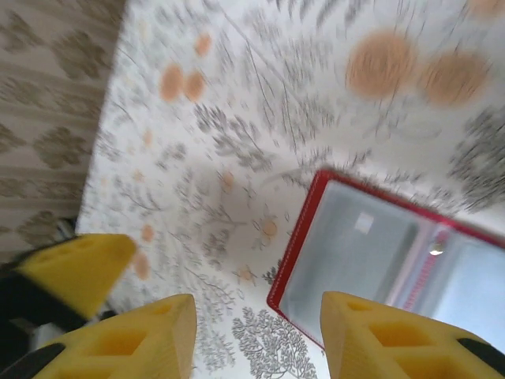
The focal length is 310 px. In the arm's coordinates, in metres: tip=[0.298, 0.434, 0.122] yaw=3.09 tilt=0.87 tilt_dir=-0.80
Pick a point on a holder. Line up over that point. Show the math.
Holder: at (371, 260)
Going straight down, the gripper lands at: (381, 265)
Gap right in the image ≈ -0.006 m
Gap up in the image ≈ 0.002 m
Image right, in the arm's axes = (cos(yaw), sin(yaw)) = (cos(3.09), sin(3.09)) = (-0.999, 0.052)
Image up, in the arm's axes = (-sin(yaw), cos(yaw)) = (-0.052, -0.999)
Move = gap right × image right + gap up × image up = -0.006 × (-0.999, 0.052) + 0.002 × (-0.052, -0.999) = (0.006, -0.002) m
New position = tip + move = (0.298, 0.434) + (0.006, -0.002) = (0.304, 0.432) m
Length of the move = √(0.006² + (-0.002)²) = 0.006 m
Lined up before the move (within 0.02 m)? 0.006 < 0.02, so yes
